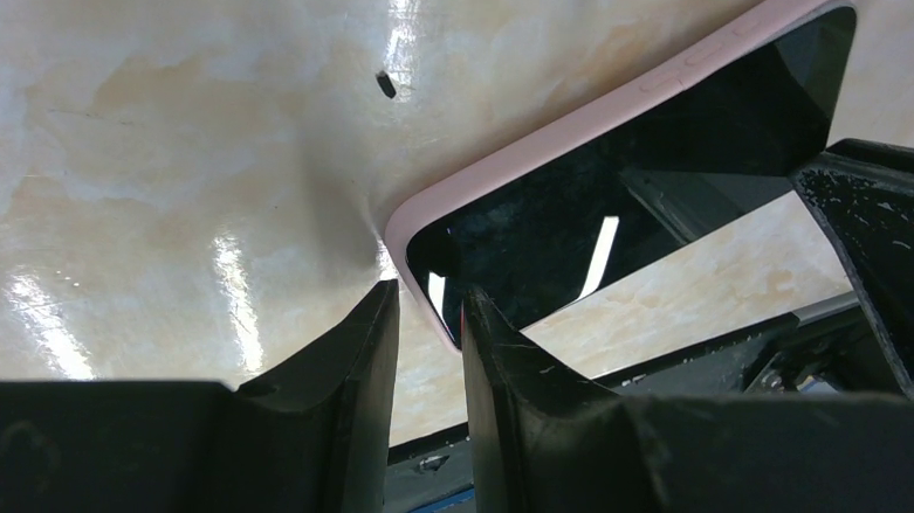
Prompt: hmm, the pink phone case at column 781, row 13... left of my hand or right?
Response: Right.

Prompt: what's the forward distance to the pink phone case from the fingertips along the gripper's pointing direction
Response: 5 cm.

